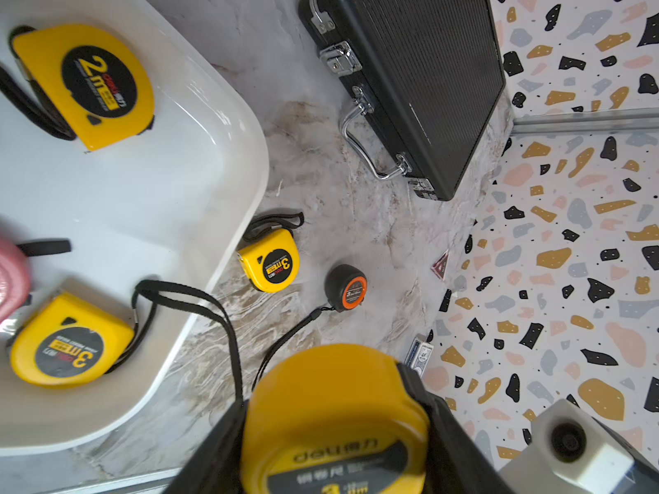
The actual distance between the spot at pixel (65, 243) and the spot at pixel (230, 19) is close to 21 cm.
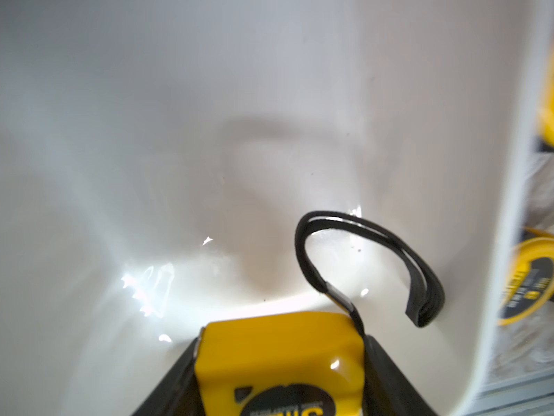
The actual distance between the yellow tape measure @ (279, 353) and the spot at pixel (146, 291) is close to 9 cm.
